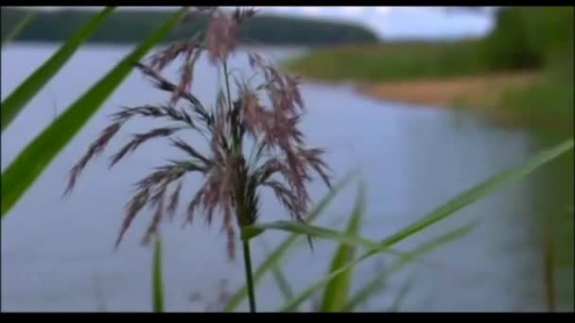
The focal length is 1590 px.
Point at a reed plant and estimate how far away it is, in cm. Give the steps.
Pixel: (222, 138)
Endpoints: (200, 8), (253, 311)
Apparent size = √((253 − 200)² + (311 − 8)²) = 308 px
Actual size ≈ 28.7 cm
Depth = focal length × actual size ÷ apparent size = 1590 × 28.7 ÷ 308 = 148.2 cm
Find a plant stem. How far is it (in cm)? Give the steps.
Pixel: (249, 276)
Endpoints: (245, 240), (252, 312)
Apparent size = √((252 − 245)² + (312 − 240)²) = 72 px
Actual size ≈ 6.9 cm
Depth = focal length × actual size ÷ apparent size = 1590 × 6.9 ÷ 72 = 152.4 cm
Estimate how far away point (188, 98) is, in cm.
148.3
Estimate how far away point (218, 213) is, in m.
1.465
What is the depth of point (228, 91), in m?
1.459
